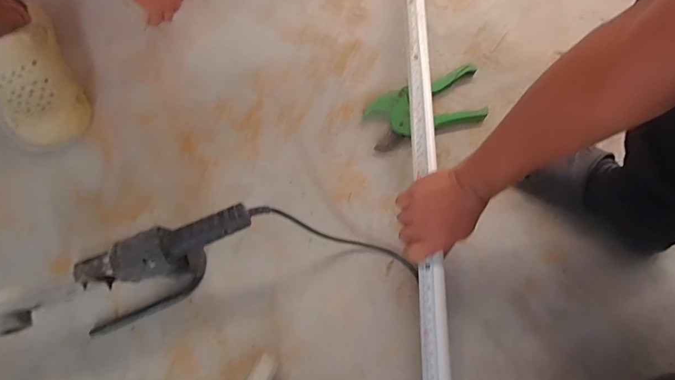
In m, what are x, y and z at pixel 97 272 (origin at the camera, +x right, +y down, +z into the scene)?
(-0.282, 0.097, 0.457)

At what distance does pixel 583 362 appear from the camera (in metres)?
0.545

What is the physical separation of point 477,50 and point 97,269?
66.4 cm

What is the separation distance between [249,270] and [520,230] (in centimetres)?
40.9

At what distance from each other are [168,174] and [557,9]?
73.4 cm

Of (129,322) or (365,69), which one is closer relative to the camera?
(129,322)

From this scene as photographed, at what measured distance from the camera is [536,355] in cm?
54.8

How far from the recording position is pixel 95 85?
25.37 inches

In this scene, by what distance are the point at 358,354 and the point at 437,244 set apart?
0.637 ft

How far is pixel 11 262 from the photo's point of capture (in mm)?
581

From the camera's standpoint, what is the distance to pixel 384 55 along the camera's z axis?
0.668 metres

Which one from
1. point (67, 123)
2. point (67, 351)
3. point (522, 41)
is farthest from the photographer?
point (522, 41)

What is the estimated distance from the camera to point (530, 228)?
0.602 m

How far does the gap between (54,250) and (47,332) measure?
12.1 centimetres

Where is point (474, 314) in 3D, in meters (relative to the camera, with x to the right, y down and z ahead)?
(0.191, 0.174, 0.551)

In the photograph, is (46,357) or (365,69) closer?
(46,357)

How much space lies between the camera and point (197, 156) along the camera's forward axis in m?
0.624

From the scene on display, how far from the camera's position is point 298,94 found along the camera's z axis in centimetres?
67.4

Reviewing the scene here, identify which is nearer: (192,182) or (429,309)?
(429,309)

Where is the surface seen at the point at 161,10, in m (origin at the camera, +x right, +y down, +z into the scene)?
(-0.274, -0.279, 0.608)

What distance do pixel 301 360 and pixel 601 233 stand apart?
0.483 m

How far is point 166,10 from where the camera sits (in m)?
0.618

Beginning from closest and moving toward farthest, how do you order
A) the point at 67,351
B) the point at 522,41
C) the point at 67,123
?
1. the point at 67,351
2. the point at 67,123
3. the point at 522,41
